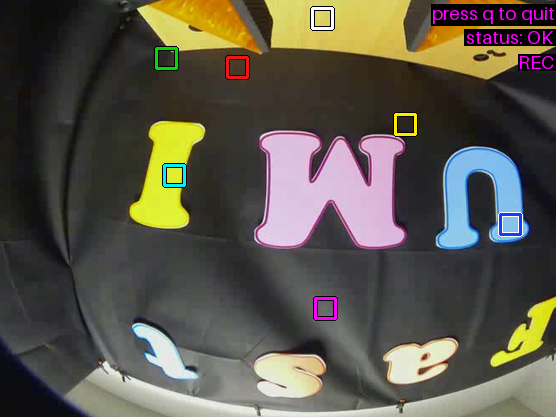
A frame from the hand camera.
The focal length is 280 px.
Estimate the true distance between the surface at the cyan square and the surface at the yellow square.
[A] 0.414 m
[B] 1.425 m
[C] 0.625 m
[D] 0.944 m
[C] 0.625 m
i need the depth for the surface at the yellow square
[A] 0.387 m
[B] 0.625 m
[B] 0.625 m
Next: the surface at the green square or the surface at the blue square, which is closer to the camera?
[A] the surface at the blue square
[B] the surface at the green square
[A] the surface at the blue square
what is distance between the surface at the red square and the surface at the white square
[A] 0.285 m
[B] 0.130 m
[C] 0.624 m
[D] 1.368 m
[A] 0.285 m
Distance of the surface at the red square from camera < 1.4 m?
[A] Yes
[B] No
[A] Yes
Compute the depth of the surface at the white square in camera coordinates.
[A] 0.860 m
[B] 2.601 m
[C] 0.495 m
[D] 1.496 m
[C] 0.495 m
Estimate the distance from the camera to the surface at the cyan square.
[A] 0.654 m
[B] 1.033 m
[A] 0.654 m
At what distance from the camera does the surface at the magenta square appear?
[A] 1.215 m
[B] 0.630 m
[B] 0.630 m
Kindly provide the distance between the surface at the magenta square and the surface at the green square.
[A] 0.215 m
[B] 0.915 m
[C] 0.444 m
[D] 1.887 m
[B] 0.915 m
